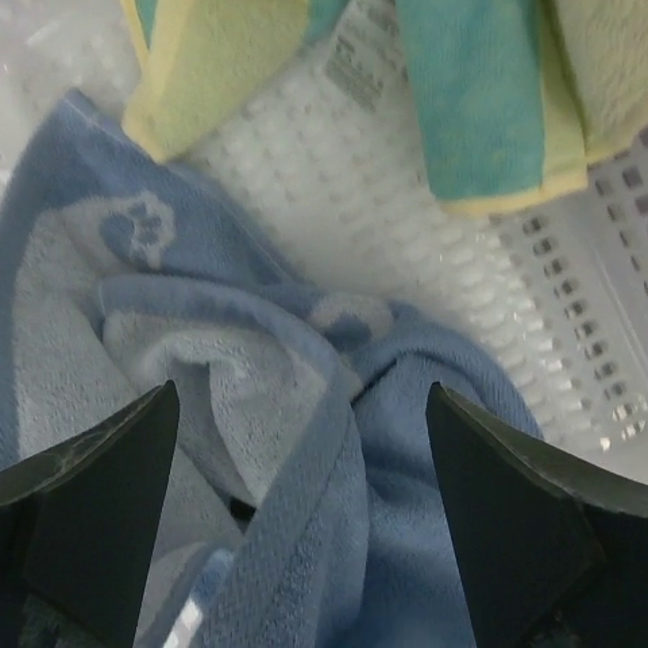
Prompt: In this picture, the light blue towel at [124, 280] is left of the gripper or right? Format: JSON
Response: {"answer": "left"}

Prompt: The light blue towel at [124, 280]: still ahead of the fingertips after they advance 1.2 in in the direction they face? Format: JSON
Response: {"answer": true}

